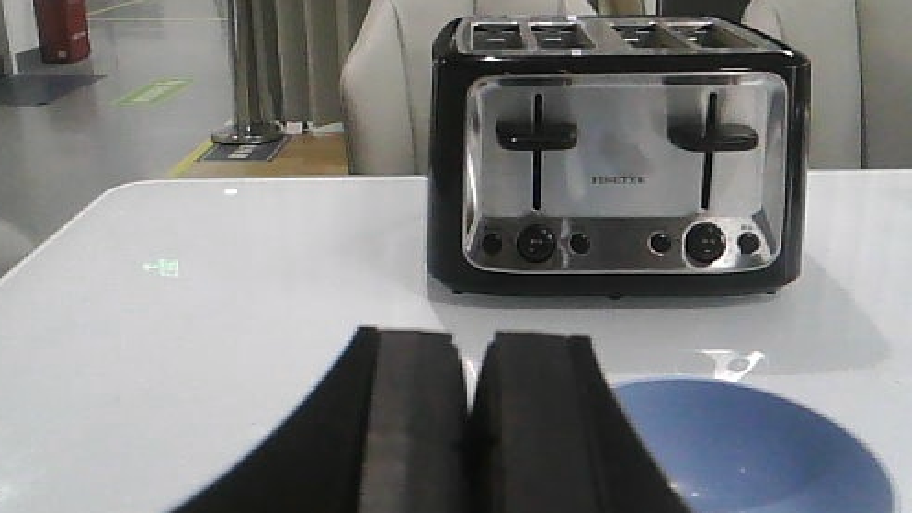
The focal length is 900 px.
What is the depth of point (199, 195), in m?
0.885
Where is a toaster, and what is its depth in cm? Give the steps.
Pixel: (616, 157)
Opposite edges: (431, 156), (804, 156)
Size in the image = 804 - 431 = 373 px
True size ≈ 25.3 cm
Depth = focal length * true size / size in the image = 900 * 25.3 / 373 = 61.0 cm
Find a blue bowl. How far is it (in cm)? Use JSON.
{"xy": [789, 493], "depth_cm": 40.0}
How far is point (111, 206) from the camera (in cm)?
85.5
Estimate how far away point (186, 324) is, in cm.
61.6
